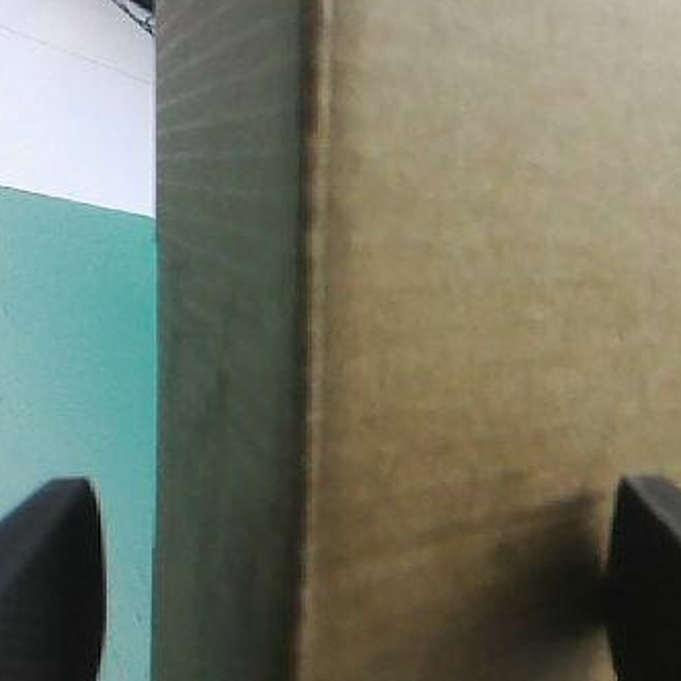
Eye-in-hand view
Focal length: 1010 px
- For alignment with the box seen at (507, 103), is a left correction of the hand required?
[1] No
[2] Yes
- 1
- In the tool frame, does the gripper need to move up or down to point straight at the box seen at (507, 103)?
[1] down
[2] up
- 2
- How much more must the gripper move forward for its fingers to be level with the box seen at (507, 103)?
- 0.3in.
